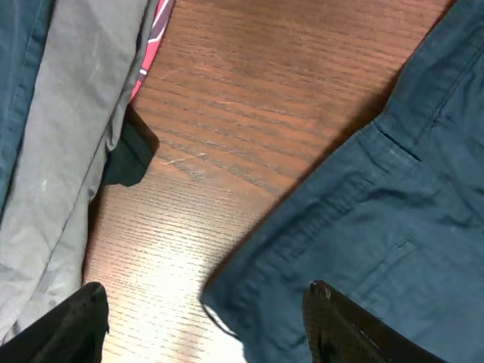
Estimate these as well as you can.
Operator: Panning which way, left or right, would carry the navy cloth at pixel <401, 225> out of view before it ever reaches the centre?
Robot: left
Operator: Suppose the image is cut down the middle and the two halves trade places. Would the part of the navy cloth at pixel <401, 225> then sit in the left-hand half?
Robot: yes
